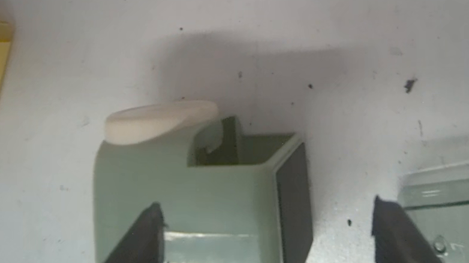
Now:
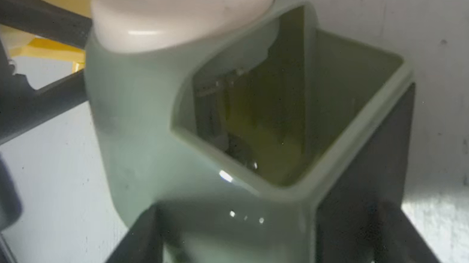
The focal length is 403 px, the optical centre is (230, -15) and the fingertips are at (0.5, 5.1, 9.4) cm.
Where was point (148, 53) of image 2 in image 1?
[151, 139]
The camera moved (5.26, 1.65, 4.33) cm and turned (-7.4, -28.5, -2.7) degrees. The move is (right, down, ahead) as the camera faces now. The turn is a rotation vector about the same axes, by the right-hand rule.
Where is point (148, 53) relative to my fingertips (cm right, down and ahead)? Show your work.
Same point in image 1: (151, 139)
Lens distortion: small
With the camera's turn undone = (151, 139) rotated by (7.4, 28.5, 2.7) degrees = (350, 85)
Disparity in x = 350 - 148 = 202 px
Pixels from centre = 350 - 230 = 120 px
Depth = (focal length × move right - pixels from centre × move ahead) / disparity = (403 × 5.26 - 120 × 4.33) / 202 = (2119.78 - 519.6) / 202 = 1600.18 / 202 = 7.9 cm
Right of the camera = (x - centre x) × depth / focal length = (148 - 230) × 7.9 / 403 = -1.6 cm
Down from the camera = (y - centre y) × depth / focal length = (53 - (-15)) × 7.9 / 403 = 1.3 cm
From the fingertips = (right, down, depth) - fingertips = (-1.6, 1.3, 7.9) - (0.5, 5.1, 9.4) = (-2.1, -3.8, -1.5) cm
Is that point where the fingertips would close? no
